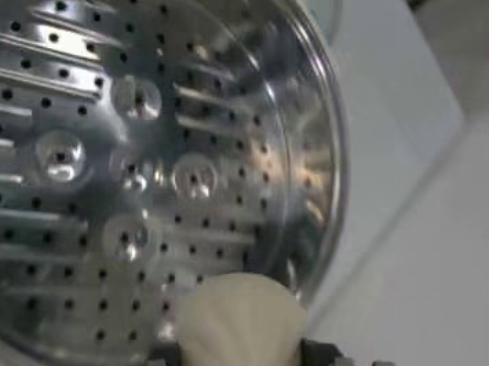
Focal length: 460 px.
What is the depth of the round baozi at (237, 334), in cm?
23.0
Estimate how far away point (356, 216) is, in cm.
63.7
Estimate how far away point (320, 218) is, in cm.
35.4
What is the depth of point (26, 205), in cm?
31.1
